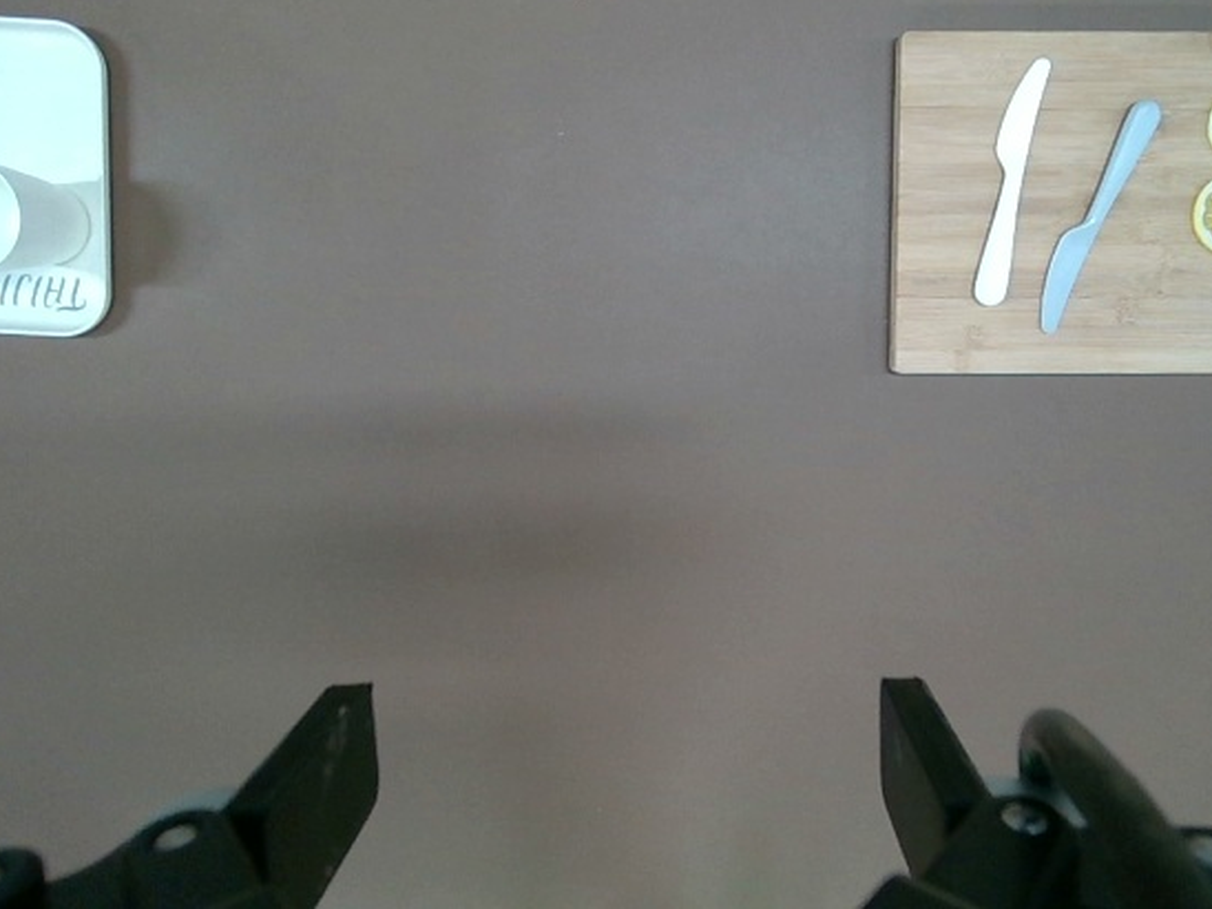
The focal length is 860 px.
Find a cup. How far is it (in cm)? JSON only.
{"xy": [23, 215], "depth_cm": 53.9}
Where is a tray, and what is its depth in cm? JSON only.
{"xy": [63, 69], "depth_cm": 59.6}
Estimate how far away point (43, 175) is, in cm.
60.4
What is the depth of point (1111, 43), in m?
0.589
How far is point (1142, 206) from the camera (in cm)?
60.2
